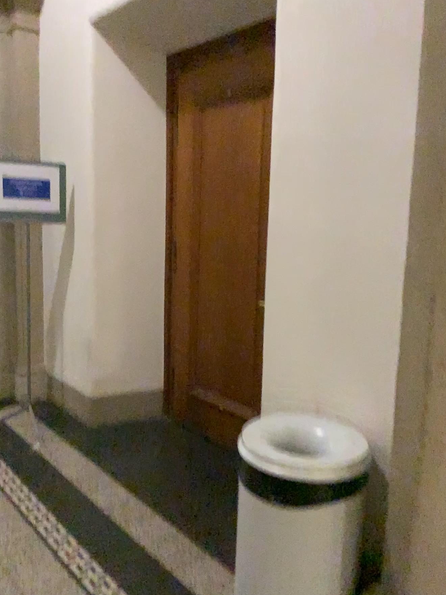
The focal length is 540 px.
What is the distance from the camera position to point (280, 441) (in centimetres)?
204

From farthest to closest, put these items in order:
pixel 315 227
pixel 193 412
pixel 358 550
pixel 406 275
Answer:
1. pixel 193 412
2. pixel 315 227
3. pixel 358 550
4. pixel 406 275

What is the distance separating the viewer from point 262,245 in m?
3.12

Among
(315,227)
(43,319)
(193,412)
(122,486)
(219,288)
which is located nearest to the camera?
(315,227)

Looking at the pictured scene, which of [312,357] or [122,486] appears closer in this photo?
[312,357]

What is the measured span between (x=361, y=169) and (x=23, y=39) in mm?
3112

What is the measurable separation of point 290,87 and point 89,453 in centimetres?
251

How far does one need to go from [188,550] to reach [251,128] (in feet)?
7.40

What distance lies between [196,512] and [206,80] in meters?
2.54

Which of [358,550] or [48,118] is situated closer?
[358,550]

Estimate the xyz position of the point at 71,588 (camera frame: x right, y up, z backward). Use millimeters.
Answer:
(-614, -1179, -2198)

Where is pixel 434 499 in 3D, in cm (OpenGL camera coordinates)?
(55, -52, -142)

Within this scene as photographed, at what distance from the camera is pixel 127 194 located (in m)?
3.62

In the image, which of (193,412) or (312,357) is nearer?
(312,357)

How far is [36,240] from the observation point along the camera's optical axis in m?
4.14

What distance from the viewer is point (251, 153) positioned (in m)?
3.13

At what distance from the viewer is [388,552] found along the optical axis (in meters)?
1.75

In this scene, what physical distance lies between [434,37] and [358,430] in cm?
133

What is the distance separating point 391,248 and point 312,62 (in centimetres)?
79

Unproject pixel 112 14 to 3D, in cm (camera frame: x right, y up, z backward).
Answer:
(-66, 168, -316)

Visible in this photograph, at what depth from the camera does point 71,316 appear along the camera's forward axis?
3.88 m

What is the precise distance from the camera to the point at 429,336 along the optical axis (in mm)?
1528

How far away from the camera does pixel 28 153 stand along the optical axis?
4045mm
